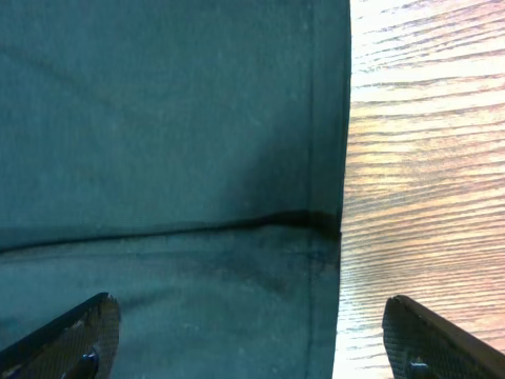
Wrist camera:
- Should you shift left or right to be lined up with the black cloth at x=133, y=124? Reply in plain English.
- The black cloth at x=133, y=124? left.
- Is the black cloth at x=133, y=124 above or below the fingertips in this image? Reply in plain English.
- The black cloth at x=133, y=124 appears above the fingertips in the image.
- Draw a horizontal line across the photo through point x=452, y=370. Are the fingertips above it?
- Yes.
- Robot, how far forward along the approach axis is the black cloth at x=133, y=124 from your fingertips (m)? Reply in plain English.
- Roughly 0.126m.
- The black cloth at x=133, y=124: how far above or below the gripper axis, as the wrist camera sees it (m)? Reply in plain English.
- Around 0.022m up, I think.
